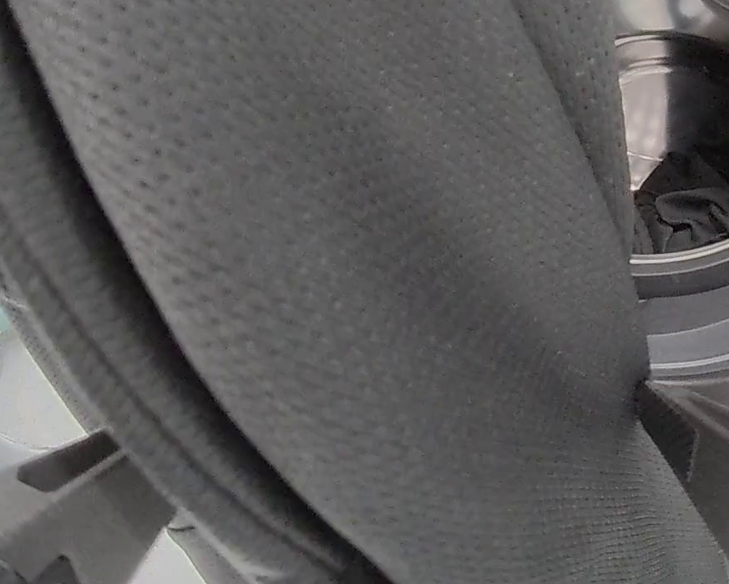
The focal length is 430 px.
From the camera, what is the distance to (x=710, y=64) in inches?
10.96

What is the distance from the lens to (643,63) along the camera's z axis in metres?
0.324

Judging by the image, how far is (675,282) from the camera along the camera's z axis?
20.7cm

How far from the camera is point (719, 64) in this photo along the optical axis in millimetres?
272

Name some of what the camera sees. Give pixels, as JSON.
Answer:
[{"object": "cloth", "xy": [327, 165]}]

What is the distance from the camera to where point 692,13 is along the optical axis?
0.254 m

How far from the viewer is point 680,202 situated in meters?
0.299
